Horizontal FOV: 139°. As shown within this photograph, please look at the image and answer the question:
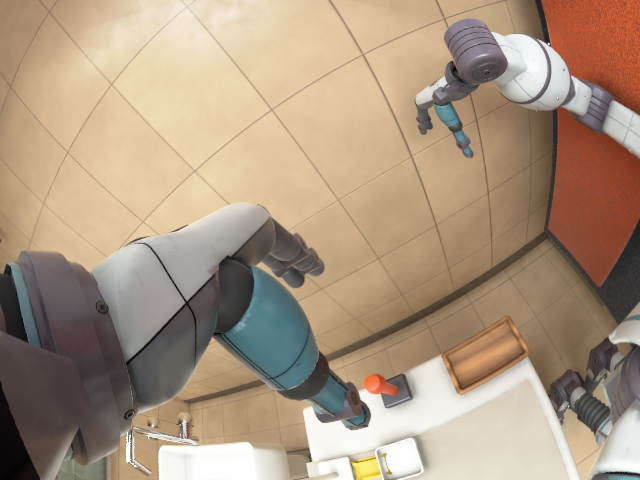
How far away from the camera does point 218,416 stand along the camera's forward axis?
1.799m

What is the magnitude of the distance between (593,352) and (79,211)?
192.7cm

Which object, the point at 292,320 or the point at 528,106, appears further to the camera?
the point at 528,106

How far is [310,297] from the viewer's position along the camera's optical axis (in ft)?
3.819

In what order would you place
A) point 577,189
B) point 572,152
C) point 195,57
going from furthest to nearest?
point 577,189 > point 572,152 > point 195,57

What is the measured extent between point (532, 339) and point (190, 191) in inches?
68.20

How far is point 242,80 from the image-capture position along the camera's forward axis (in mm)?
550

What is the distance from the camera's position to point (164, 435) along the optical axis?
28.14 inches

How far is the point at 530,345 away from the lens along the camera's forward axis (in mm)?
1030

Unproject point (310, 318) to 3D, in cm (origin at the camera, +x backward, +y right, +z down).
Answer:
(-128.3, -4.8, 39.4)

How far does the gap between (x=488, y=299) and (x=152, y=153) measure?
1758mm

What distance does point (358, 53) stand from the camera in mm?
550

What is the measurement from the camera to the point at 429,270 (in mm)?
1212

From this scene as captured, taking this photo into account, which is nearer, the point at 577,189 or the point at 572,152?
the point at 572,152

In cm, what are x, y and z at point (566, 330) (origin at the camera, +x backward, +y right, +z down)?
(-93.3, 135.4, 49.7)

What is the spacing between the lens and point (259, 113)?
61.7 cm

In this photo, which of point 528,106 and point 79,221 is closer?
point 528,106

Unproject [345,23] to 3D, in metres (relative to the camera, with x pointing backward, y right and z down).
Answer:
(-0.492, 0.063, -0.531)

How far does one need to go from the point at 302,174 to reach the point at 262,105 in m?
0.238

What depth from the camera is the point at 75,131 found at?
1.596 ft

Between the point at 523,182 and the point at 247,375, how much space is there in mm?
2058

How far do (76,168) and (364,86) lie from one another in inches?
35.69

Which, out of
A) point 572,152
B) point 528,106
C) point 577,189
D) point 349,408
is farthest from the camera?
point 577,189
